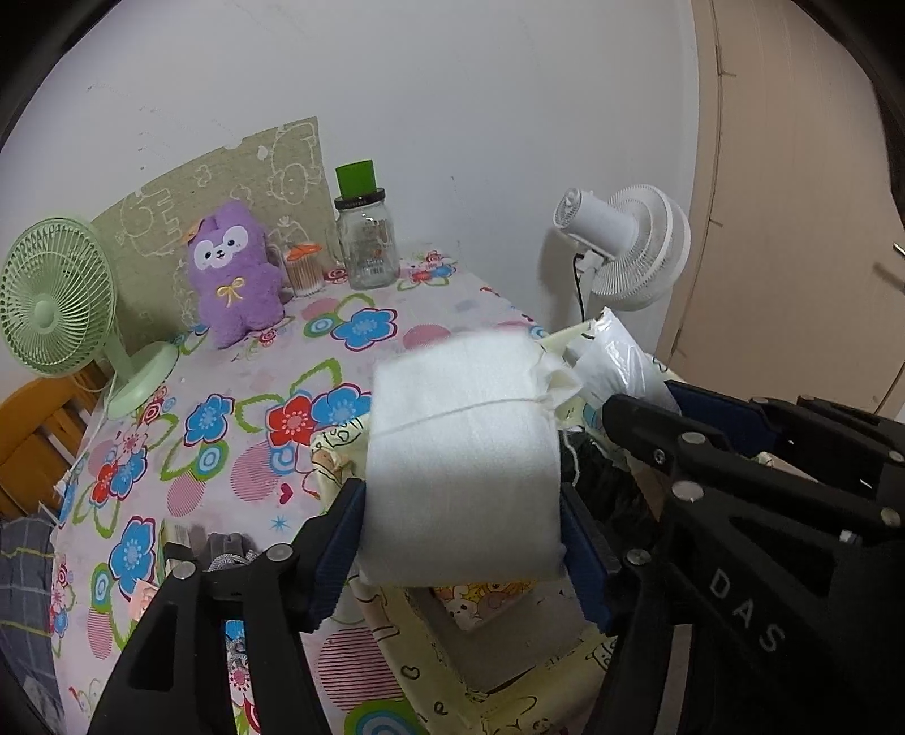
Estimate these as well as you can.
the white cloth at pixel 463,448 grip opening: 62 mm
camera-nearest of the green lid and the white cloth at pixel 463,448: the white cloth
